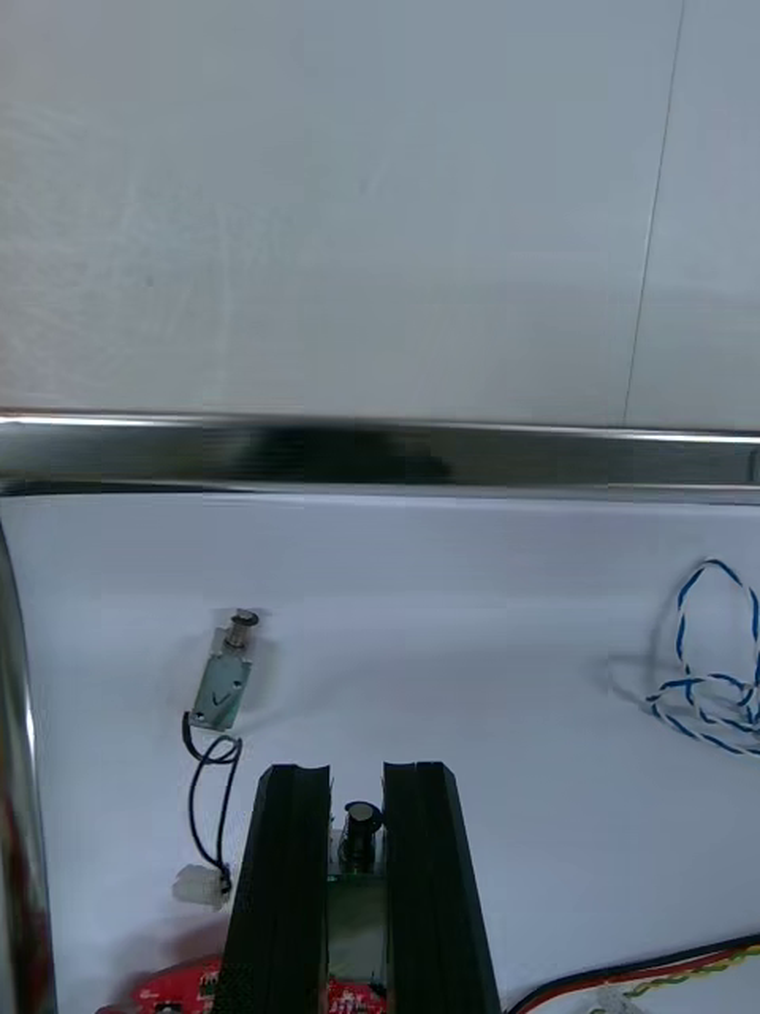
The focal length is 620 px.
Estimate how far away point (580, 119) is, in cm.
13.0
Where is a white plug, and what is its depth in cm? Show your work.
Position in the image: (200, 888)
Edges: (176, 880), (224, 889)
Size in pixels = √((224 − 176)² + (889 − 880)²) = 49 px
Physical size ≈ 1.3 cm
Depth = focal length × physical size ÷ size in pixels = 620 × 1.3 ÷ 49 = 16.4 cm
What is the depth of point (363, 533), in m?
0.146
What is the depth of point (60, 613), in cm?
14.3
